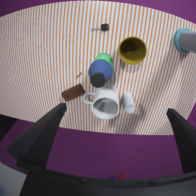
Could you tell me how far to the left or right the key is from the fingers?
4.6 centimetres left.

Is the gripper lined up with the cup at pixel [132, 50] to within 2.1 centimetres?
No.

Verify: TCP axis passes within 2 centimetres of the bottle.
No.

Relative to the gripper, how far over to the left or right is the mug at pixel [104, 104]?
4.3 centimetres left.

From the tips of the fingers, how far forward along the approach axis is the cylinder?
21.7 centimetres.

